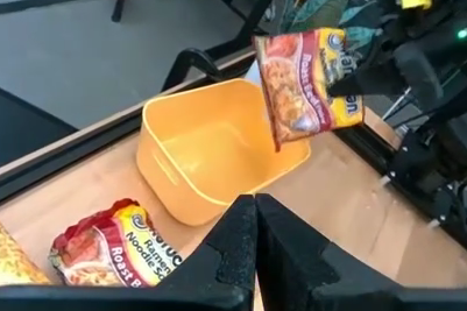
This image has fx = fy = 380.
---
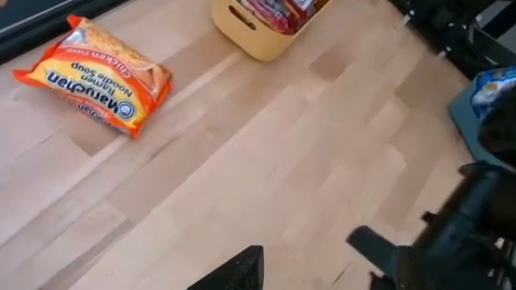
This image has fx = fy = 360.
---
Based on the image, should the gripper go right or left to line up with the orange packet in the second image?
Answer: left
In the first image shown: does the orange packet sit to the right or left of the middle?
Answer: right
